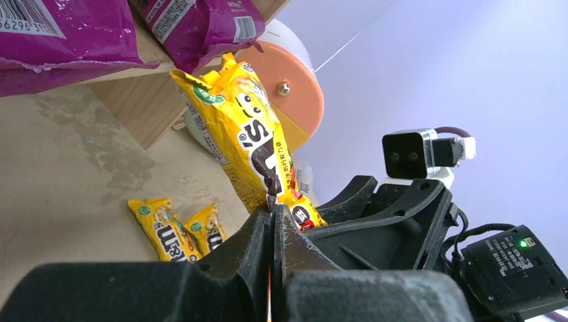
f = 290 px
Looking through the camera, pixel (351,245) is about 165 millimetres away.
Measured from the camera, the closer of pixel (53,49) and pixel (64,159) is pixel (53,49).
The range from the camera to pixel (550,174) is 567 millimetres.
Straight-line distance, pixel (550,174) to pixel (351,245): 631 millimetres.
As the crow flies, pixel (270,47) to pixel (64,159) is 309 millimetres.
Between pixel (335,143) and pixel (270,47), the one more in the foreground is pixel (270,47).
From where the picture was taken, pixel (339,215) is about 213 millimetres away.
